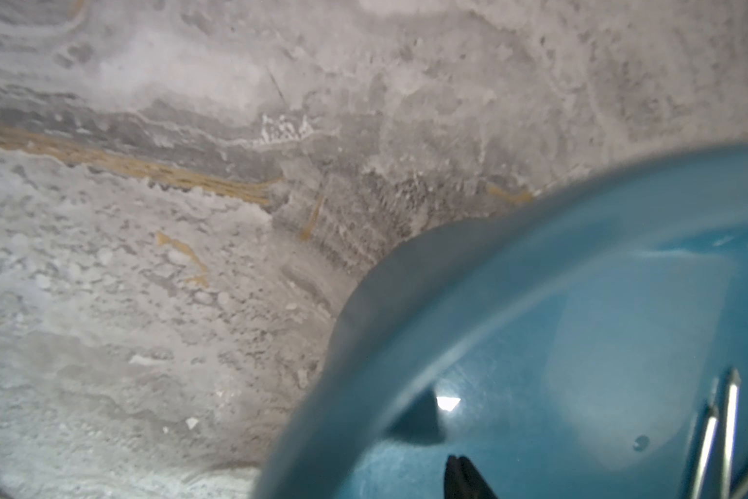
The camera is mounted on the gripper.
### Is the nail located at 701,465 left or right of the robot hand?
Hmm, right.

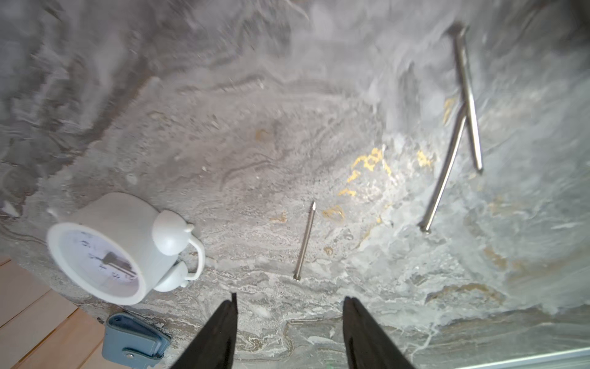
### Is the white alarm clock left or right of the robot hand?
Hmm, left.

